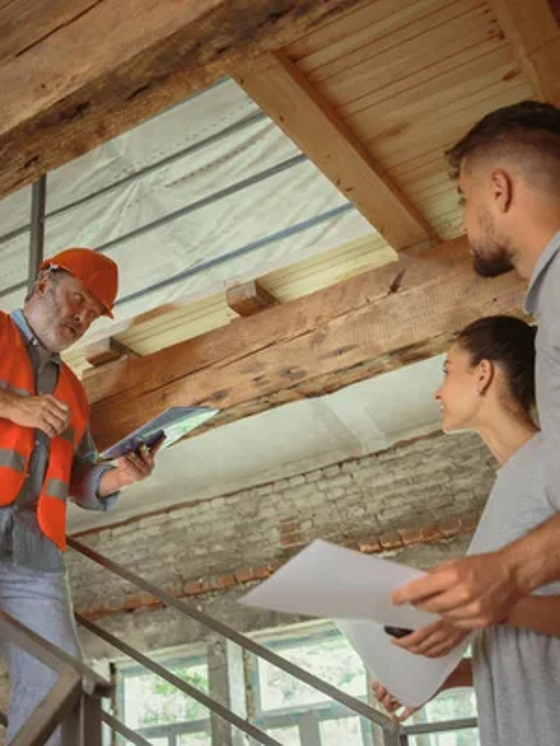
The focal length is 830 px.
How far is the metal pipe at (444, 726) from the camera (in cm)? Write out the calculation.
Edges: (403, 731), (476, 722)
Physical size ≈ 22.8 cm
Size in pixels = sqrt((476 - 403)^2 + (731 - 722)^2) = 74 px
Distance = focal length * physical size / size in pixels = 830 * 22.8 / 74 = 255.7 cm
